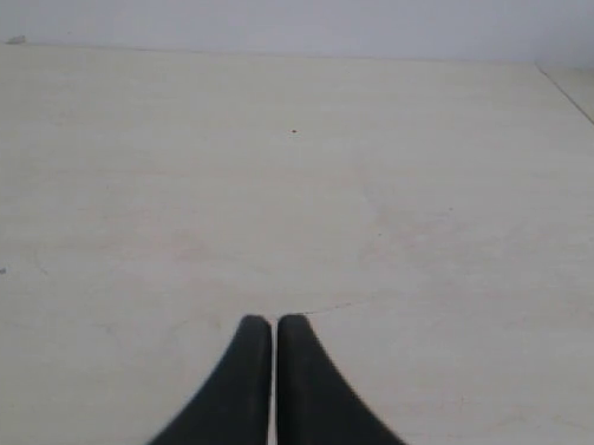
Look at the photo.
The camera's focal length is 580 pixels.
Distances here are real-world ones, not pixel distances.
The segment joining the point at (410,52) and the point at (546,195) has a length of 25.9 cm.
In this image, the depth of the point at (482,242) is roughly 40.5 cm.
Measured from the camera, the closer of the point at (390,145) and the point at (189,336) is the point at (189,336).
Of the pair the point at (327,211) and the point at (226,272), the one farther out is the point at (327,211).
